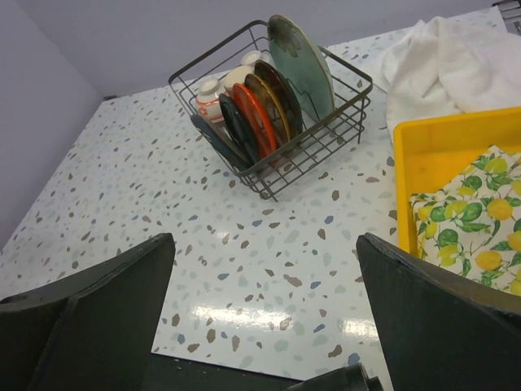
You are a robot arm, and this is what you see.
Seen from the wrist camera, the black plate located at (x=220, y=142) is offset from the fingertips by 3 inches left.
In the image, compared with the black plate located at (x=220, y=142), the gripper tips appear lower.
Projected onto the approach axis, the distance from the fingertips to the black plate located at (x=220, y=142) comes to 12 inches.
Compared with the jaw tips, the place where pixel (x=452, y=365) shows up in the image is lower.
